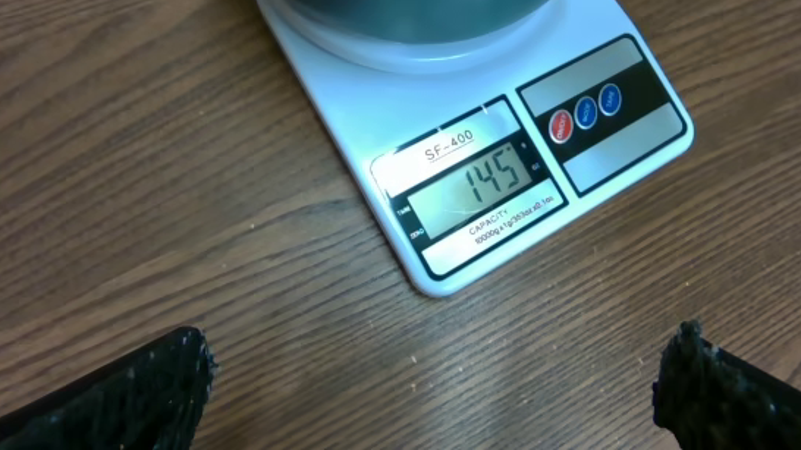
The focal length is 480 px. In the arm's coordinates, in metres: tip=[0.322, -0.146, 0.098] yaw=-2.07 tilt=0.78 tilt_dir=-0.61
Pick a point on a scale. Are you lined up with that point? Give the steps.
Scale: at (603, 142)
Going straight down, the gripper lands at: (412, 349)
Error right in the image ~ 0.082 m
Error up in the image ~ 0.089 m
Image right, in the arm's axes = (cos(yaw), sin(yaw)) = (cos(-2.07), sin(-2.07)) = (-0.479, -0.878)
Image up, in the arm's axes = (-sin(yaw), cos(yaw)) = (0.878, -0.479)
Move = error right * image right + error up * image up = 0.082 * (-0.479, -0.878) + 0.089 * (0.878, -0.479) = (0.039, -0.115) m
Target = tip + move = (0.322, -0.146) + (0.039, -0.115) = (0.361, -0.261) m
Length of the move = sqrt(0.039**2 + (-0.115)**2) = 0.121 m
Lined up (within 0.02 m)? 0.121 >= 0.02, so no
